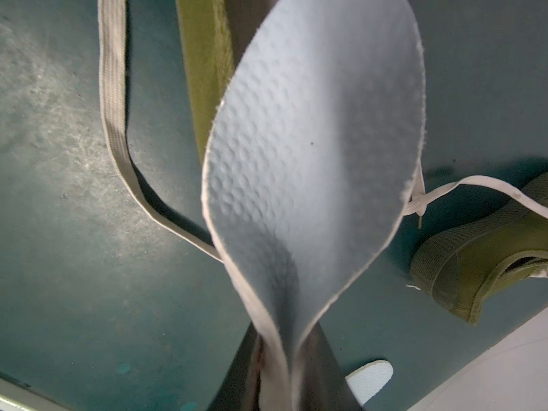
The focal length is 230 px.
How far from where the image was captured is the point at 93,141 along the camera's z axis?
140mm

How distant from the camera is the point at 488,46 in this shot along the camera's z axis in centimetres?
19.9

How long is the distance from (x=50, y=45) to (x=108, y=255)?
121 millimetres

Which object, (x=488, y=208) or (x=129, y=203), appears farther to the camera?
(x=488, y=208)

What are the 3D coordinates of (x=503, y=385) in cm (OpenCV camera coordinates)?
(44.1, 32.2, 44.2)

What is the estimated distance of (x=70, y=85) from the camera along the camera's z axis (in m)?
0.128

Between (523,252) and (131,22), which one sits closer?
(131,22)

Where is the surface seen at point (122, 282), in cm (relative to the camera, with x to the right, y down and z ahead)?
(-11.5, 5.5, 17.8)

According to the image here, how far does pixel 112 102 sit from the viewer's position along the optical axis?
134mm

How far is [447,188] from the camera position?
0.777 feet

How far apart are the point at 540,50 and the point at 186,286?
389 mm

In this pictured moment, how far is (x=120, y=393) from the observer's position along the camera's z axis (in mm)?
216

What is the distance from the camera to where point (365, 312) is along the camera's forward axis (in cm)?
28.4

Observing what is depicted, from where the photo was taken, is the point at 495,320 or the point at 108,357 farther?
the point at 495,320

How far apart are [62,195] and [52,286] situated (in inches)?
2.58

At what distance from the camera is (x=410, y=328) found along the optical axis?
13.09 inches

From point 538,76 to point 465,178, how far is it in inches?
4.75
